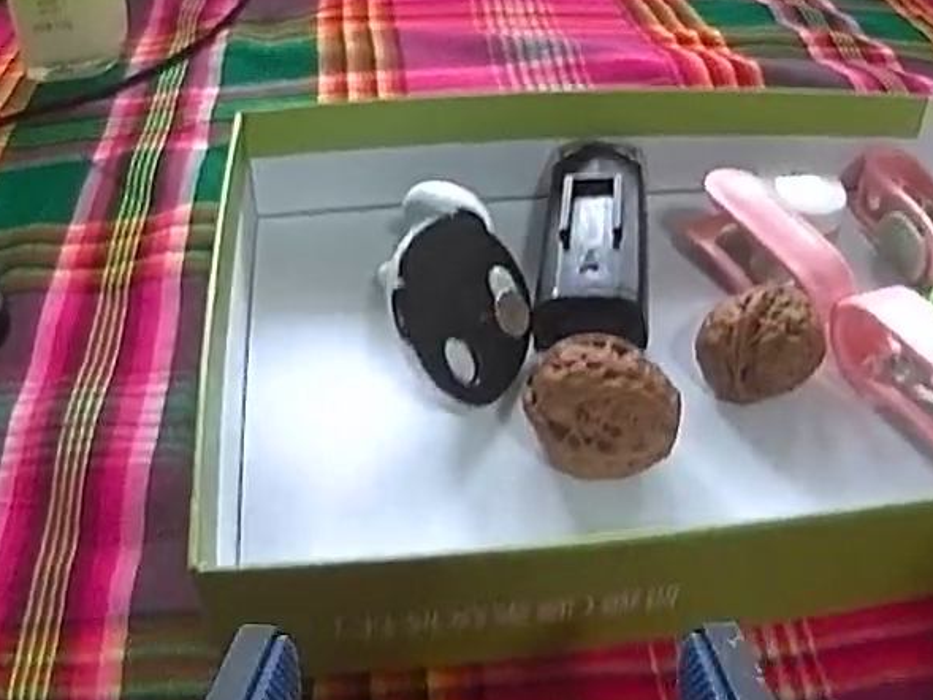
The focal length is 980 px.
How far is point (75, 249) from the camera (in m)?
0.262
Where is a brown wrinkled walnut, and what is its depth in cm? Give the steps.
Position in the image: (605, 414)
Opposite edges: (568, 337), (636, 472)
Apparent span = √((636 − 568)² + (472 − 337)²) = 151 px
Physical span ≈ 3.0 cm
Distance = focal length × physical span ÷ apparent span = 980 × 3.0 ÷ 151 = 19.5 cm
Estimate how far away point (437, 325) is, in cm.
20.3
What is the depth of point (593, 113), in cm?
25.8
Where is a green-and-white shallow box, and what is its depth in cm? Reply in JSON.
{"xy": [368, 513], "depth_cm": 19.7}
